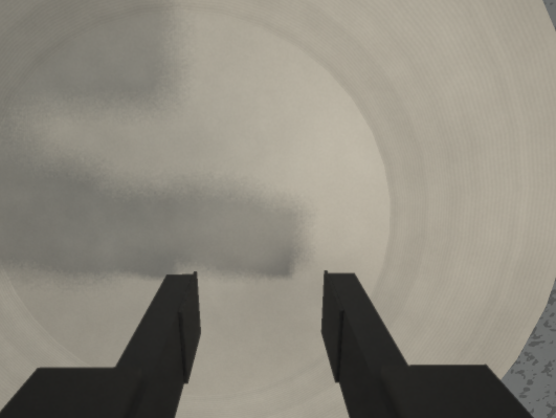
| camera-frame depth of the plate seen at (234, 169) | 0.115 m |
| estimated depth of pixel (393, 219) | 0.123 m |
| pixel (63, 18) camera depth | 0.096 m |
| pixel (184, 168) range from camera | 0.113 m |
